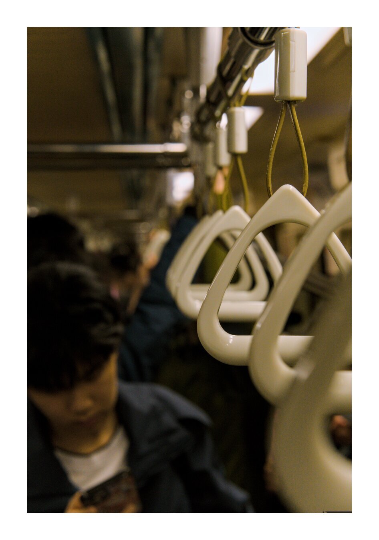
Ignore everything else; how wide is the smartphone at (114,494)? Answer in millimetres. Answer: Best guess: 68 mm.
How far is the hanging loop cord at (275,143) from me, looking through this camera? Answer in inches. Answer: About 26.8 in from the camera.
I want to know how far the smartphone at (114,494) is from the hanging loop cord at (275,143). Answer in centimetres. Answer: Roughly 94.9 cm in a straight line.
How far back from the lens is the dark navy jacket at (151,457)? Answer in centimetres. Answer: 147.7 cm from the camera.
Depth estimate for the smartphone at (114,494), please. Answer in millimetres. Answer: Roughly 1411 mm from the viewpoint.
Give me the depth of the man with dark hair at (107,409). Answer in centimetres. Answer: Its depth is about 144.0 cm.
